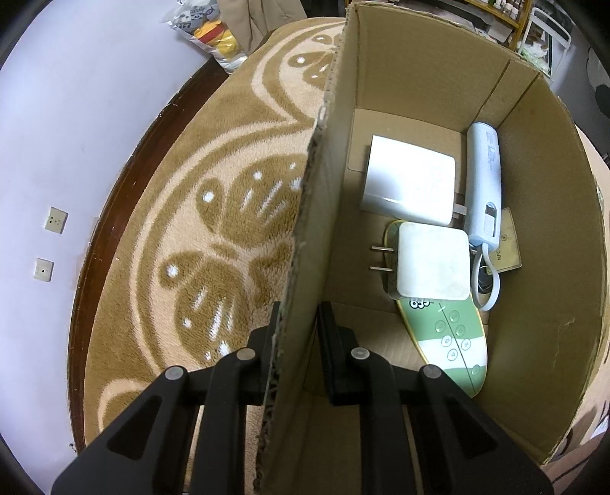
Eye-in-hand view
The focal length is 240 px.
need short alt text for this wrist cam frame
Gripper over a cardboard box of chargers and small items
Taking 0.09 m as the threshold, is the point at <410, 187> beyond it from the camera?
Yes
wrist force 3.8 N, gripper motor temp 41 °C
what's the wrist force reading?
The wrist force is 3.8 N.
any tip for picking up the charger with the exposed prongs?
Grip the white body, not the prongs
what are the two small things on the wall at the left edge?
They're two small wall plates that look like outlets or switches.
